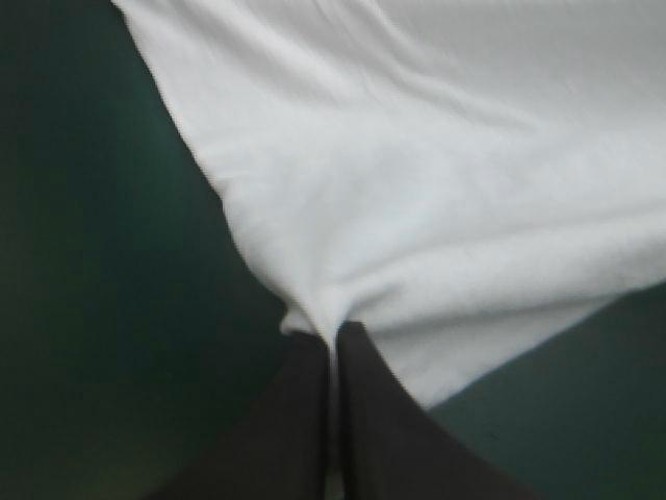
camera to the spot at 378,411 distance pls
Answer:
Estimated at 80 millimeters.
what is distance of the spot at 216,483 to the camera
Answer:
62 millimeters.
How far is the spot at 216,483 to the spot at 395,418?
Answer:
Around 29 millimeters.
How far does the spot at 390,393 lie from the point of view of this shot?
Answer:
I'd estimate 86 millimeters.
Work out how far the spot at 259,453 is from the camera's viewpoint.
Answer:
Somewhere near 69 millimeters.
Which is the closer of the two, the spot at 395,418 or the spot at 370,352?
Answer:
It's the spot at 395,418.
